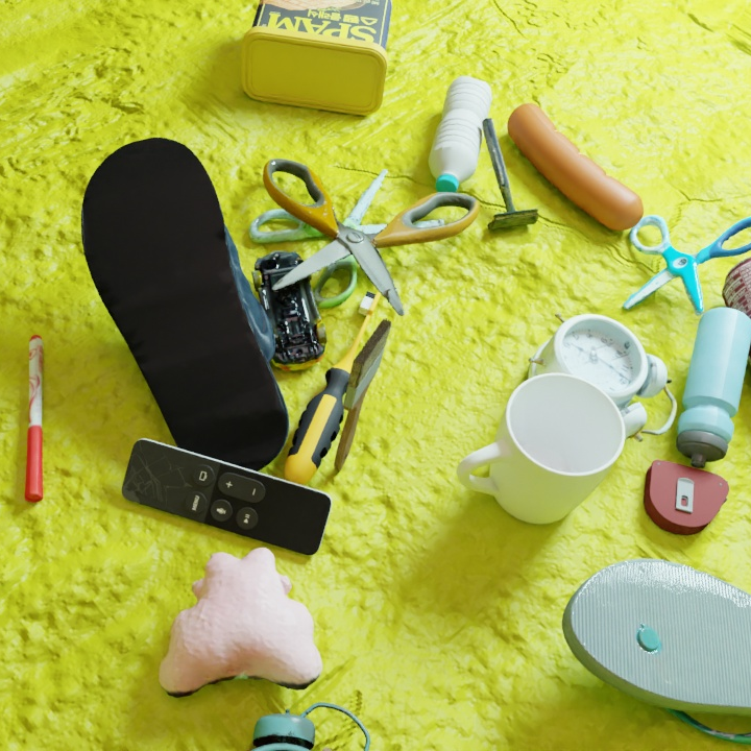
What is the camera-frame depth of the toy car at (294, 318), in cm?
76.6
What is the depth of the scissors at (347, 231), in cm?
83.0
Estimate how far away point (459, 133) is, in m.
0.861
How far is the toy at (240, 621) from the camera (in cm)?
61.1
